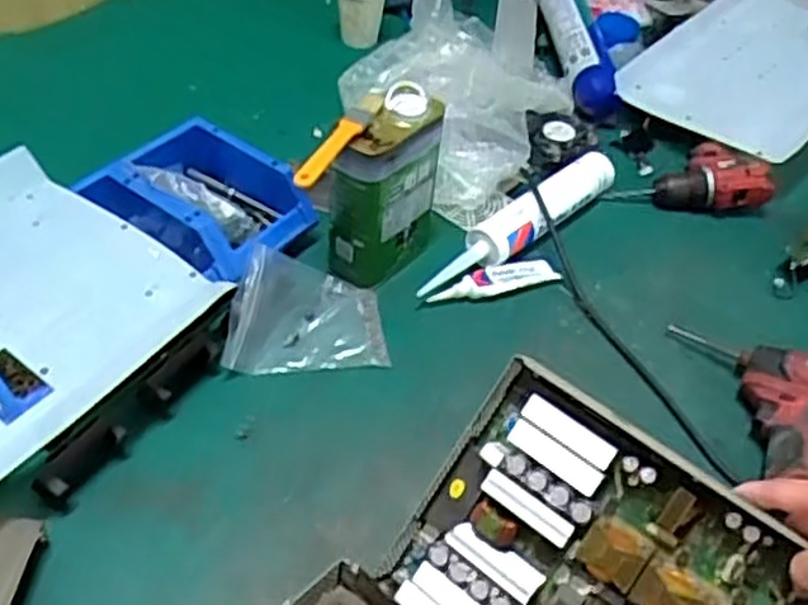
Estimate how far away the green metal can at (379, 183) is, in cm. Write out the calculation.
Opposite edges: (397, 82), (370, 287)
Real size: about 20.8 cm
Size in the image = sqrt((397 - 370)^2 + (287 - 82)^2) = 207 px
Focal length: about 840 px
Depth = focal length * real size / size in the image = 840 * 20.8 / 207 = 84.4 cm
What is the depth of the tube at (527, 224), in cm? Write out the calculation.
Opposite edges: (416, 293), (612, 162)
Real size: about 26.2 cm
Size in the image = sqrt((612 - 416)^2 + (293 - 162)^2) = 236 px
Depth = focal length * real size / size in the image = 840 * 26.2 / 236 = 93.3 cm
